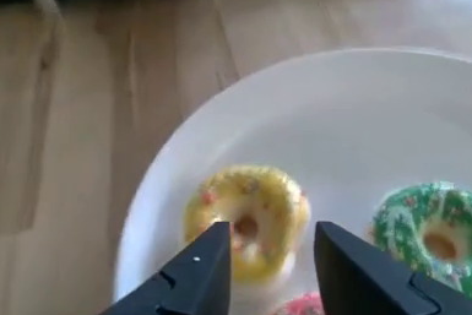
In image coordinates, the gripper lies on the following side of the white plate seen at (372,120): left.
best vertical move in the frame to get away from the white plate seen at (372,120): down
